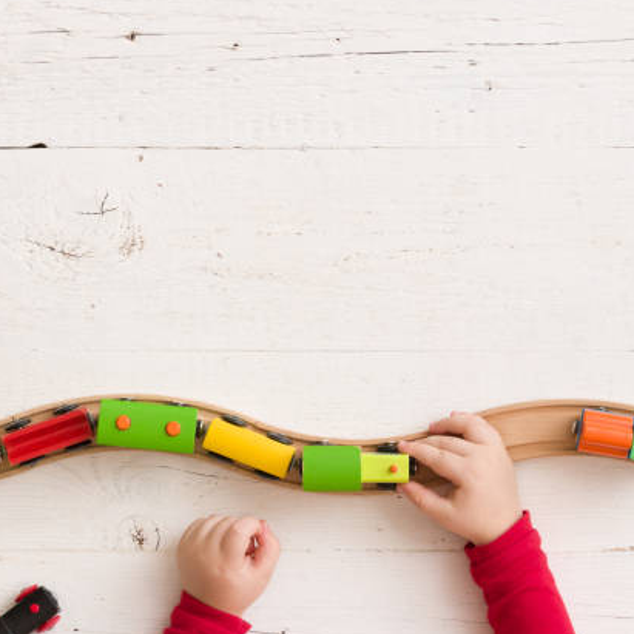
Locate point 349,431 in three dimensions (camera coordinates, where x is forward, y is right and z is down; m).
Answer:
(0.77, 0.03, 0.10)

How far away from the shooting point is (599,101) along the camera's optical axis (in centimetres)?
76

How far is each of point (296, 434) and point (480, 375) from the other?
0.16 m

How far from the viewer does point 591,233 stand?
77 centimetres

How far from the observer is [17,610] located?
774 mm

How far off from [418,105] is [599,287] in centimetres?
22

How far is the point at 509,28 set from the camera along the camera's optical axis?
76 cm

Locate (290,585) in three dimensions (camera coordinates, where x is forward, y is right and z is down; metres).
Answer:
(0.78, -0.02, 0.23)

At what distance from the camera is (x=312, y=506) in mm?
780

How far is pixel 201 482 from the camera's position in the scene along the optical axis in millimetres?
778

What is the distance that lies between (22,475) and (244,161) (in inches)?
12.7

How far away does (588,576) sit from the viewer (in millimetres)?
782

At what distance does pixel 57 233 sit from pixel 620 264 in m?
0.48

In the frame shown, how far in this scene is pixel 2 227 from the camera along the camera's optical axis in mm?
769

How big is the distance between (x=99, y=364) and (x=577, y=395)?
40 centimetres

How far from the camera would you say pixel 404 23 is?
0.76m

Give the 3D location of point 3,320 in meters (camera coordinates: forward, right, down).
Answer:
(0.77, -0.26, 0.00)

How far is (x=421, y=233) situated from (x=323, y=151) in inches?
4.3
